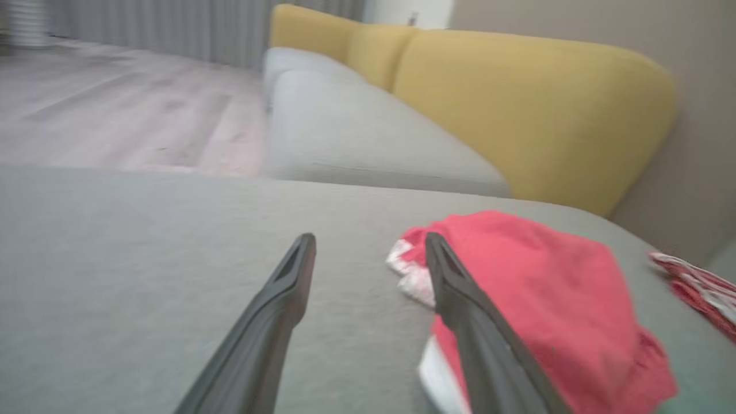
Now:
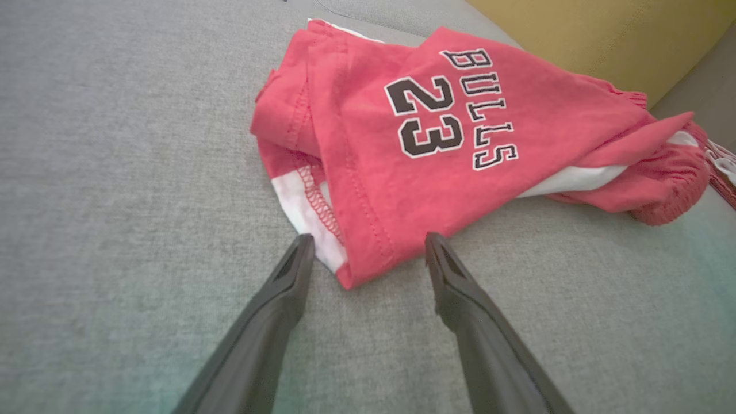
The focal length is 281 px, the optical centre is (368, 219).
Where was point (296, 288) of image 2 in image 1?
on the gripper
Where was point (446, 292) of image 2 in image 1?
on the gripper
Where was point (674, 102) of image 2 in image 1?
[641, 191]
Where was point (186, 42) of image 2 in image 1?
[124, 327]
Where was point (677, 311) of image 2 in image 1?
out of view
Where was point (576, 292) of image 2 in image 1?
out of view
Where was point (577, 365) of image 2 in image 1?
out of view
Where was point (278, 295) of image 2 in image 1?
on the gripper
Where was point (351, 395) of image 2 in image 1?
out of view
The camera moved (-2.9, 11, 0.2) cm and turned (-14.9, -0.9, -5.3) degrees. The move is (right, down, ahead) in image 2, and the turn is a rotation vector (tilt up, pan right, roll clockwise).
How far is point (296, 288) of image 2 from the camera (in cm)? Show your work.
In image 1: it moves with the camera, so can't triangulate
Depth by eye: about 8.1 cm
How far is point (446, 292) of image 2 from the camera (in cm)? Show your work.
In image 1: it moves with the camera, so can't triangulate
Depth by eye: about 8.1 cm
